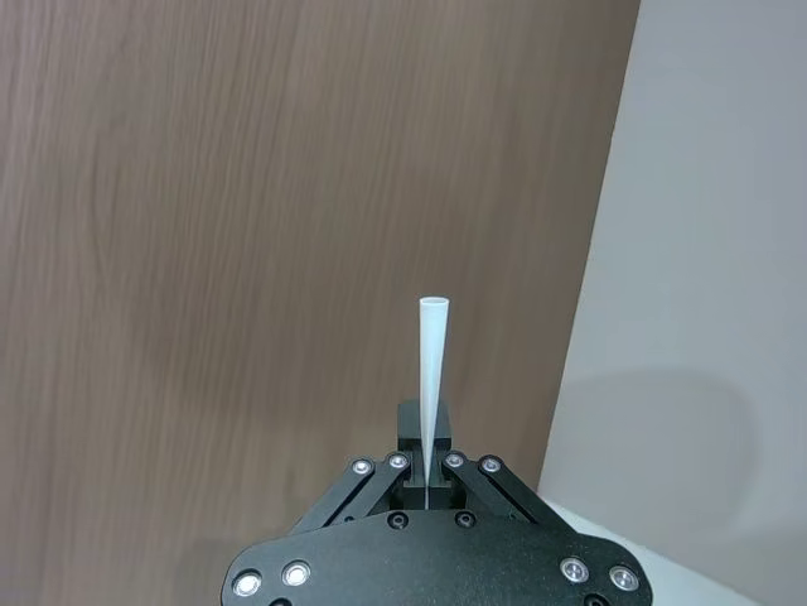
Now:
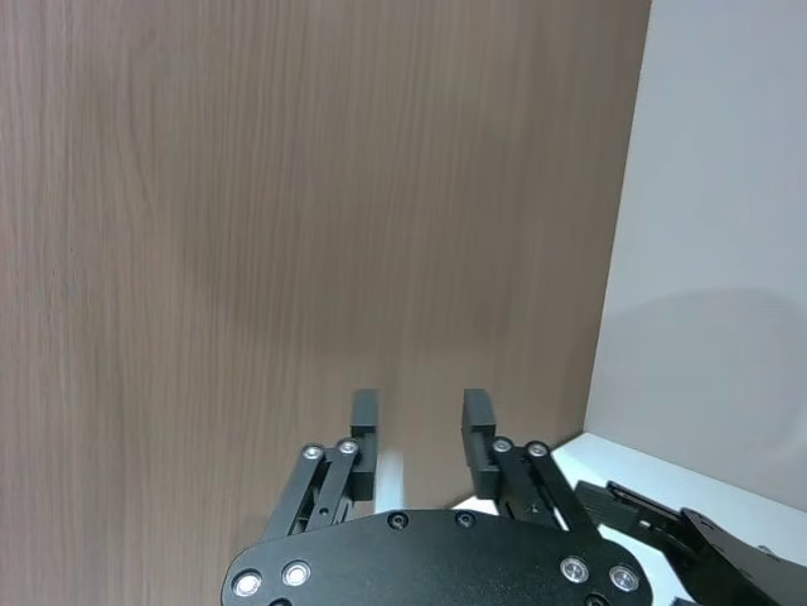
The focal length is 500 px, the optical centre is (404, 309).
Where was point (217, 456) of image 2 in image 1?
[150, 530]
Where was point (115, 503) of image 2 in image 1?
[31, 583]
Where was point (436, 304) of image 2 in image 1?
[393, 374]
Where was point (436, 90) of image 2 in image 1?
[408, 169]
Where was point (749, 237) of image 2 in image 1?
[702, 320]
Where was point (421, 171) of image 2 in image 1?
[387, 245]
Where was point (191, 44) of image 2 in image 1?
[161, 126]
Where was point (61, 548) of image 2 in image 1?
out of view
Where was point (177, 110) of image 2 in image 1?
[141, 189]
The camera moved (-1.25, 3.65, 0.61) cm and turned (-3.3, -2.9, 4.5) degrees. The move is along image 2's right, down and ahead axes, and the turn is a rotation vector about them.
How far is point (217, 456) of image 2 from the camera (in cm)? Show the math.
In image 1: (150, 530)
Lens distortion: small
Corrected for the turn = (150, 530) rotated by (3.3, 2.9, -4.5) degrees = (203, 509)
Shift in y = 509 - 456 = 53 px
Pixels from centre = 509 - 309 = 200 px
Depth = (focal length × move down - pixels from centre × move ahead) / shift = (500 × 3.65 - 200 × 0.61) / 53 = (1825 - 122) / 53 = 1703 / 53 = 32.1 cm
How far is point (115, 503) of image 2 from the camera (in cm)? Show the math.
In image 1: (31, 583)
Lens distortion: small
Corrected for the turn = (31, 583) rotated by (3.3, 2.9, -4.5) degrees = (99, 564)
Shift in y = 564 - 503 = 61 px
Pixels from centre = 564 - 309 = 255 px
Depth = (focal length × move down - pixels from centre × move ahead) / shift = (500 × 3.65 - 255 × 0.61) / 61 = (1825 - 155.55) / 61 = 1669.45 / 61 = 27.4 cm
